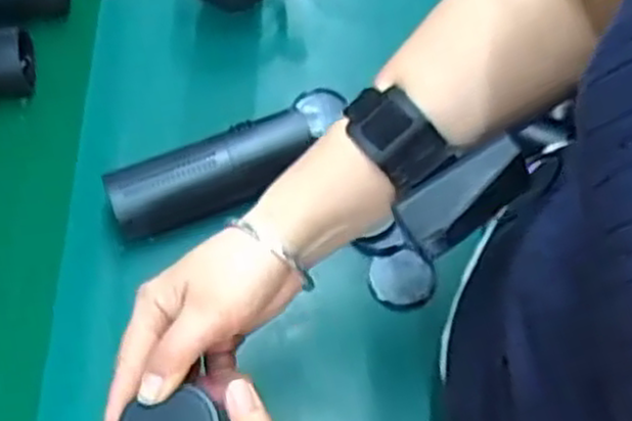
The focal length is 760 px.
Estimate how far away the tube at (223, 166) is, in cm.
59.4
